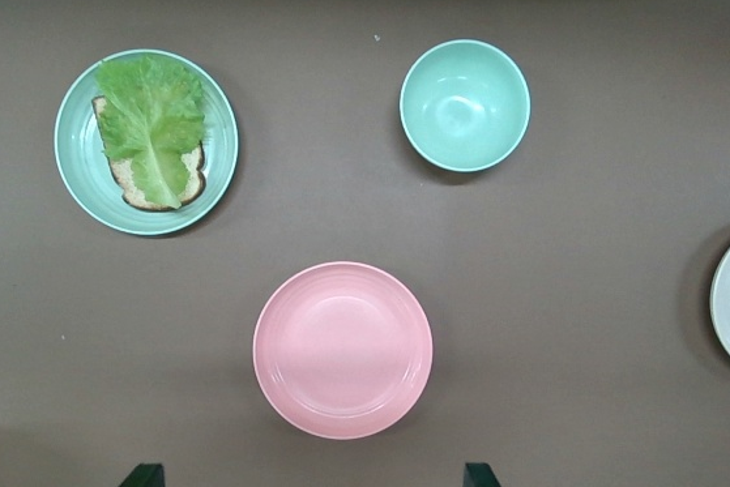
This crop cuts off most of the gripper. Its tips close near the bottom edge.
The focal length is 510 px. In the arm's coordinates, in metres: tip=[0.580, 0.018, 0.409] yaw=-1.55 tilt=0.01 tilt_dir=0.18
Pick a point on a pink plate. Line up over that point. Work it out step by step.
Pink plate: at (341, 337)
Going straight down, the gripper lands at: (339, 311)
Gap right in the image ≈ 0.001 m
Gap up in the image ≈ -0.030 m
Image right, in the arm's axes = (cos(yaw), sin(yaw)) = (cos(-1.55), sin(-1.55)) = (0.021, -1.000)
Image up, in the arm's axes = (-sin(yaw), cos(yaw)) = (1.000, 0.021)
Move = gap right * image right + gap up * image up = 0.001 * (0.021, -1.000) + (-0.030) * (1.000, 0.021) = (-0.030, -0.002) m
New position = tip + move = (0.580, 0.018) + (-0.030, -0.002) = (0.550, 0.016) m
Length of the move = sqrt((-0.030)^2 + (-0.002)^2) = 0.030 m
Lined up before moving (within 0.02 m)? 0.030 >= 0.02, so no
